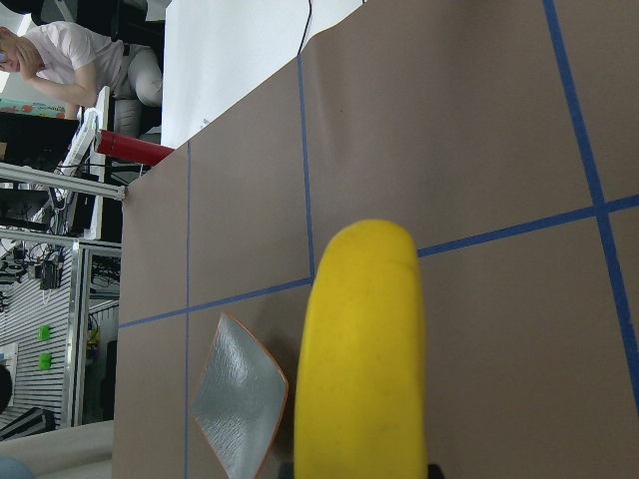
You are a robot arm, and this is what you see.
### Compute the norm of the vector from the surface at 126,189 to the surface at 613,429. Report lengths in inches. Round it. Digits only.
52

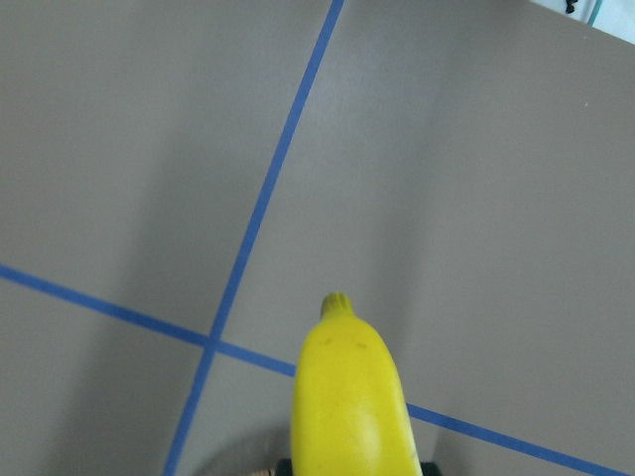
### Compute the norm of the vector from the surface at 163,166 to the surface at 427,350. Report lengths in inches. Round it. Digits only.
12

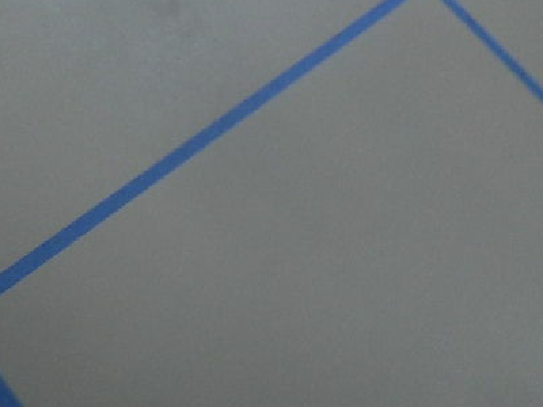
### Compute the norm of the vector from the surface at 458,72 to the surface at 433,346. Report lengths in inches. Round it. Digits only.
8

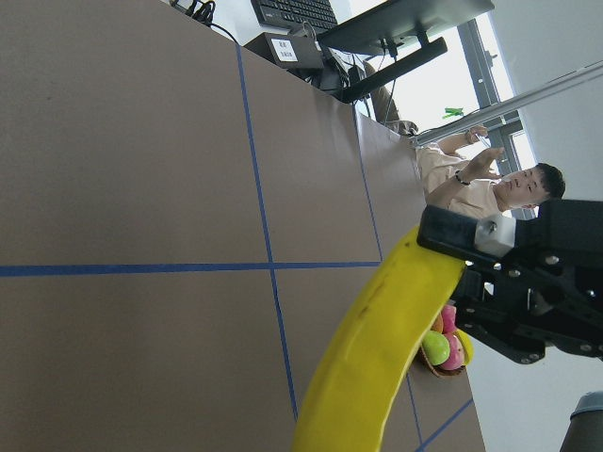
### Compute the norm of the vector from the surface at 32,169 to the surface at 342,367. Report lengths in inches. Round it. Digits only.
15

